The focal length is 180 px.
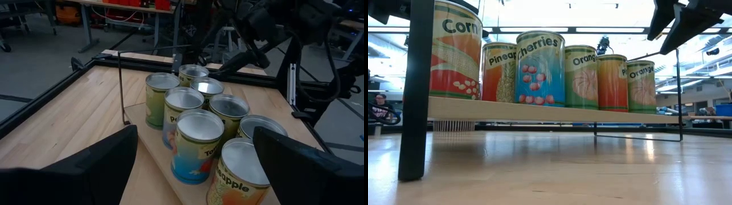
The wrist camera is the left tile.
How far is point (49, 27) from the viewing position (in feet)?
13.360

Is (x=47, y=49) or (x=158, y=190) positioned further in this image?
(x=47, y=49)

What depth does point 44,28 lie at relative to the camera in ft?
13.103

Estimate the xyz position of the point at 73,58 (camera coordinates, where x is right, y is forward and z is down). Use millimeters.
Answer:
(-400, 665, -166)

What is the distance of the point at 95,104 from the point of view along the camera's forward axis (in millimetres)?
498

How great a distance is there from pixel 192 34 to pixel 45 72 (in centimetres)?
262.2

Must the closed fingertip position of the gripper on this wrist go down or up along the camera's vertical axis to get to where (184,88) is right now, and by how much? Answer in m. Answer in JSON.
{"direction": "up", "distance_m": 0.047}

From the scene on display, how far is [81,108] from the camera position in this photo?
1.554 ft

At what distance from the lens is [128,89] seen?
0.588 meters

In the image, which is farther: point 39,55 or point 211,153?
point 39,55

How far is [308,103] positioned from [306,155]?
805 millimetres

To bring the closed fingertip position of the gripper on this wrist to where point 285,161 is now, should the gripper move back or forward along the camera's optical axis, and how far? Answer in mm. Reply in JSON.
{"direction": "back", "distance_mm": 30}

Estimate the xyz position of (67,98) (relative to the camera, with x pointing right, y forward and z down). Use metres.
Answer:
(-0.317, 0.499, -0.014)

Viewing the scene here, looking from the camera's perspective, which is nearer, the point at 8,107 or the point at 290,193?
the point at 290,193

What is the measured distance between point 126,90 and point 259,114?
41.9 centimetres

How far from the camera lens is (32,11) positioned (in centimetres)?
336.7

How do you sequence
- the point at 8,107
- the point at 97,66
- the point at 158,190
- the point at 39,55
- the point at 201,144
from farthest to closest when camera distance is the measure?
the point at 39,55 > the point at 8,107 > the point at 97,66 > the point at 158,190 > the point at 201,144

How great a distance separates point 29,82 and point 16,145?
2.418m

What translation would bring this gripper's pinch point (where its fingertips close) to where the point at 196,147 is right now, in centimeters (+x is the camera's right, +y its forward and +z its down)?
(0.8, 14.0, 3.9)

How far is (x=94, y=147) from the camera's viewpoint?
7.4cm

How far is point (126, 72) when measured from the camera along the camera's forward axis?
69.5 centimetres

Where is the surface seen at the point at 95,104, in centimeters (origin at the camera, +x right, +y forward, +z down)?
(-23.9, 49.8, 0.0)

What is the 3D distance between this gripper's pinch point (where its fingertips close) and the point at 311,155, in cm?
5.6

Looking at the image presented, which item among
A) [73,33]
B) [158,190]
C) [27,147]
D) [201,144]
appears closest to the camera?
[201,144]

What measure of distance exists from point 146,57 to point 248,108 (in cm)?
60.8

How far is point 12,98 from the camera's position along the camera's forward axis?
1.906 m

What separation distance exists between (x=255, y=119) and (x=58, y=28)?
5.115 metres
